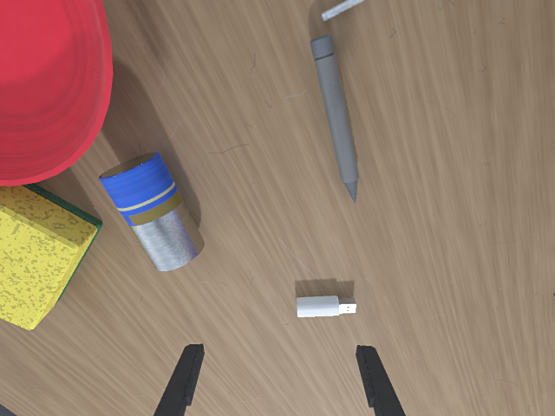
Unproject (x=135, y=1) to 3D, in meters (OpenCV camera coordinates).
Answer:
(-0.067, -0.097, 0.146)

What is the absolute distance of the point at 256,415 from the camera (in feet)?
0.979

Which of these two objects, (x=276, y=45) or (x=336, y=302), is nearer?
(x=276, y=45)

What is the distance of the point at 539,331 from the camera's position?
0.796 feet

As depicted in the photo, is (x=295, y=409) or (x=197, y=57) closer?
(x=197, y=57)

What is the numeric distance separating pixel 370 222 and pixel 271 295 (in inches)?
3.54

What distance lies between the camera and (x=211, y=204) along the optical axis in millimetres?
195

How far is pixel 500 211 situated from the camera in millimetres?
195

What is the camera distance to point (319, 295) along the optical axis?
228mm

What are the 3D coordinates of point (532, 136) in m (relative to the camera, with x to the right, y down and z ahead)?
(0.143, -0.040, 0.173)

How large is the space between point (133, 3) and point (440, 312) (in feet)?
0.901

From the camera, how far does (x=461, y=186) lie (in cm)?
18.8

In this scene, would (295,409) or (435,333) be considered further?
(295,409)

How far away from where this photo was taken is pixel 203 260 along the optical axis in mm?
215

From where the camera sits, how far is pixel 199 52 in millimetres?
156

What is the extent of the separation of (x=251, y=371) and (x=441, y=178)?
0.216m

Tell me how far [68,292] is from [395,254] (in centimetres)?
23.7
